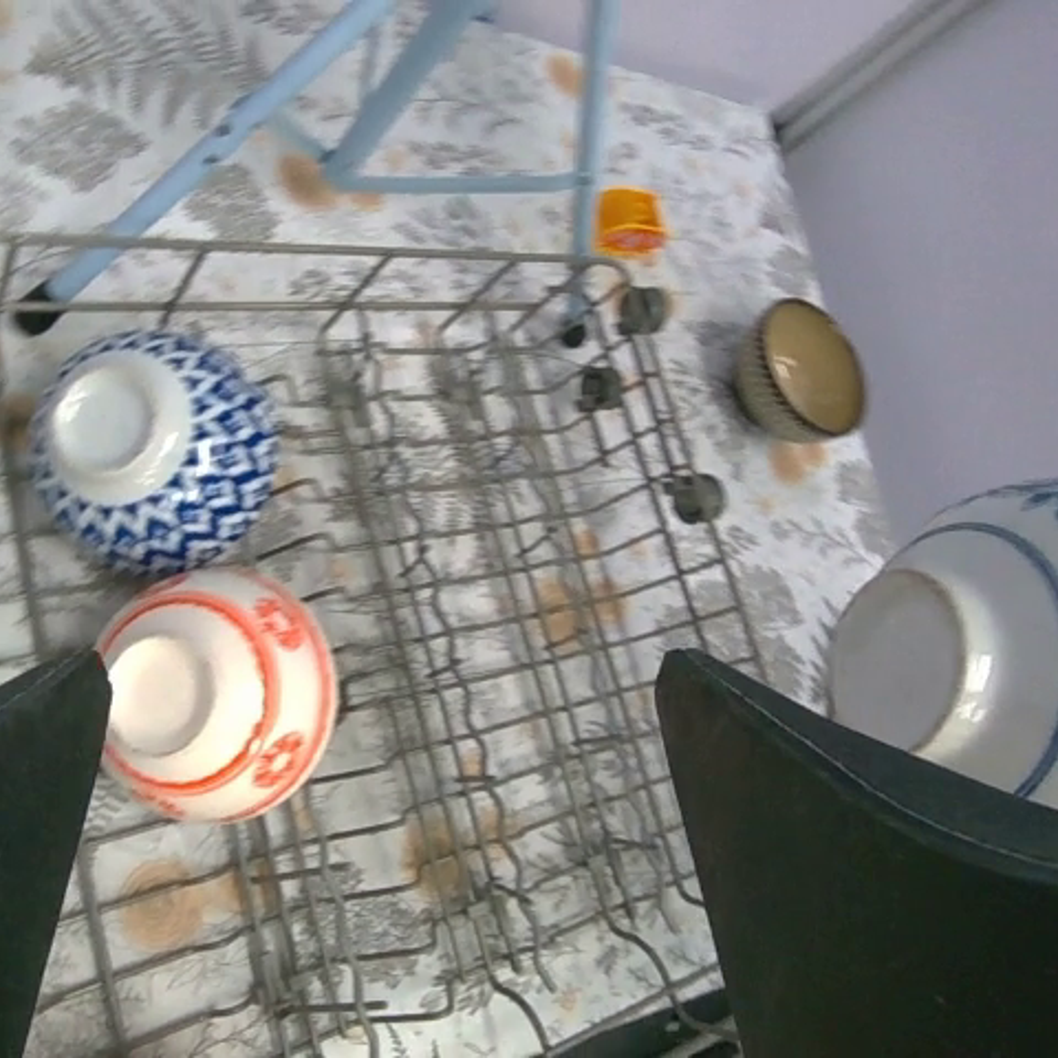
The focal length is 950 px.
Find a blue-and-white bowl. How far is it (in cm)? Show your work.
Position in the image: (153, 419)
Edges: (31, 452), (276, 452)
Size in pixels = 276 - 31 = 245 px
Actual size ~ 10.5 cm
Depth = focal length * actual size / size in pixels = 950 * 10.5 / 245 = 40.7 cm
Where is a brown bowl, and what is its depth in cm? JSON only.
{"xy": [796, 369], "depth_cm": 72.0}
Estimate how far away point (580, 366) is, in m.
0.62
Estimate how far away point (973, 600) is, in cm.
22.1
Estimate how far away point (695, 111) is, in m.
0.84
